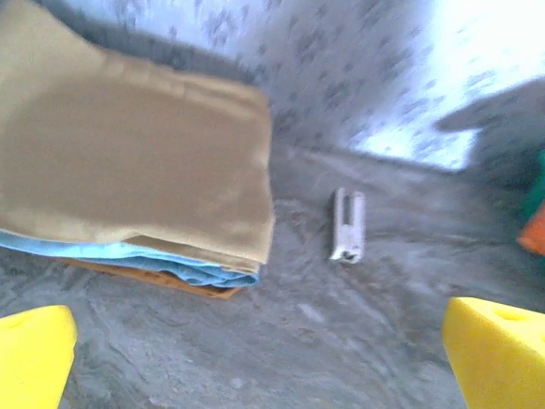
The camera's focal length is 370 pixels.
What's the range from the camera to the light blue folded cloth seen at (x=180, y=261)?
a) 169.0 centimetres
b) 16.2 centimetres
c) 35.5 centimetres
d) 77.4 centimetres
c) 35.5 centimetres

How far do the fingertips need to slide left or right to match up with the light blue folded cloth seen at (x=180, y=261)?
a) 7.1 centimetres to the right
b) 7.1 centimetres to the left
b) 7.1 centimetres to the left

